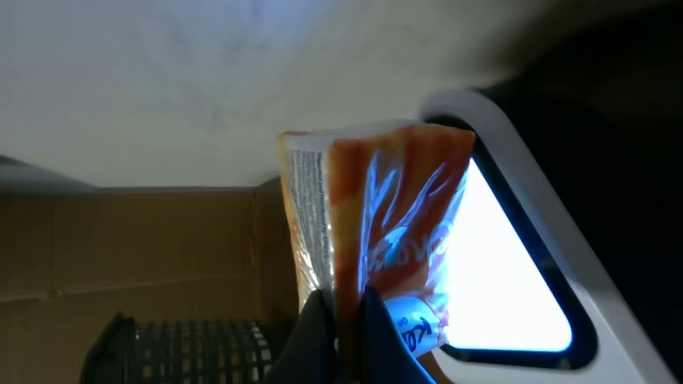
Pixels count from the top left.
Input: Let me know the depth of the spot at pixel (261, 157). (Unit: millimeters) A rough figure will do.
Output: 447 mm
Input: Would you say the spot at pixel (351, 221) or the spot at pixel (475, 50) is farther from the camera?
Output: the spot at pixel (475, 50)
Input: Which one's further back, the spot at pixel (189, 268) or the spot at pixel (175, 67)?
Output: the spot at pixel (189, 268)
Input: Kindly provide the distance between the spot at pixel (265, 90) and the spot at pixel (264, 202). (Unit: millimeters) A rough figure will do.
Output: 586 mm
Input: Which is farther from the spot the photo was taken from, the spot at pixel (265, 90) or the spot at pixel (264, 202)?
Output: the spot at pixel (264, 202)
